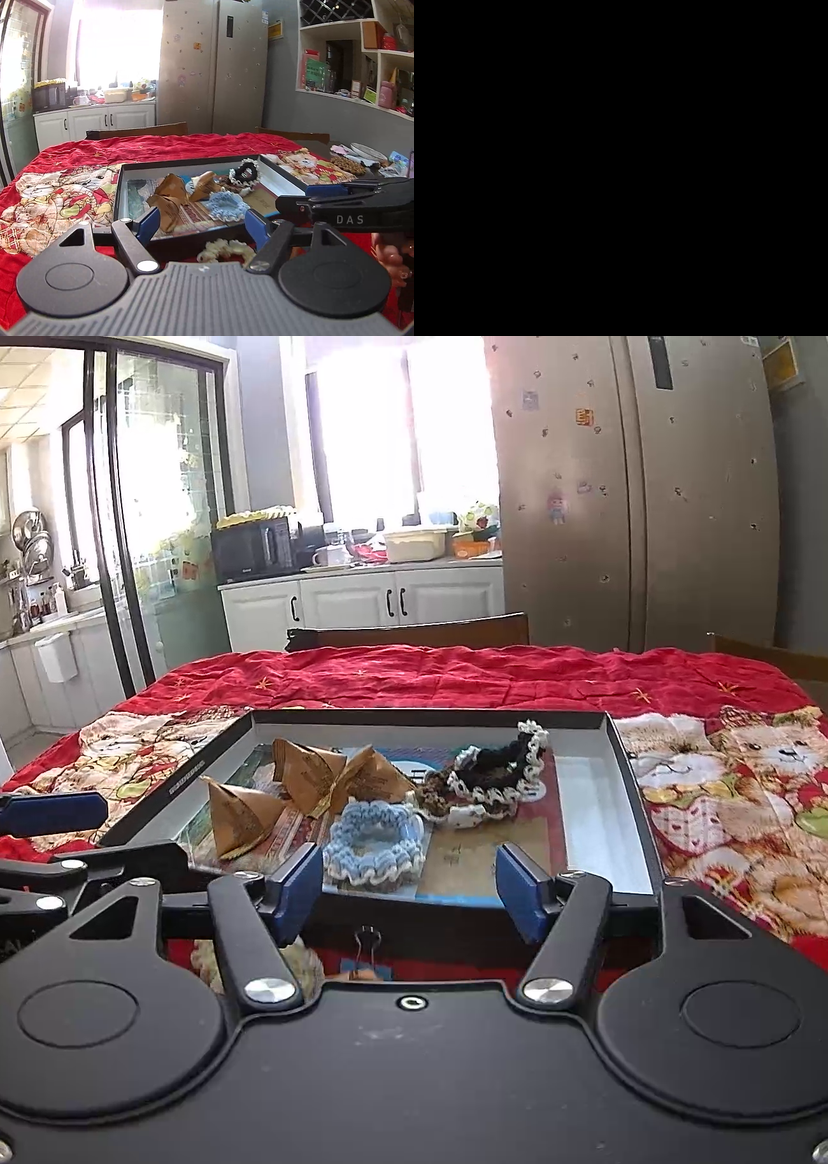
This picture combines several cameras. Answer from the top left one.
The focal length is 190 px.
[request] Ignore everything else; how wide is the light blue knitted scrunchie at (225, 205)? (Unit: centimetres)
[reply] 6.7 cm.
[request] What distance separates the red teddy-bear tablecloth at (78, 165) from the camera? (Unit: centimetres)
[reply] 42.1 cm.
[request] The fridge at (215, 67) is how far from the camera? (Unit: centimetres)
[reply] 139.1 cm.
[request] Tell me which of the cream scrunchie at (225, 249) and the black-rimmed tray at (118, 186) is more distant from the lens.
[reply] The black-rimmed tray.
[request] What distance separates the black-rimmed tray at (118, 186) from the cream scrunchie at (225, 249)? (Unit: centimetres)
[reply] 19.5 cm.
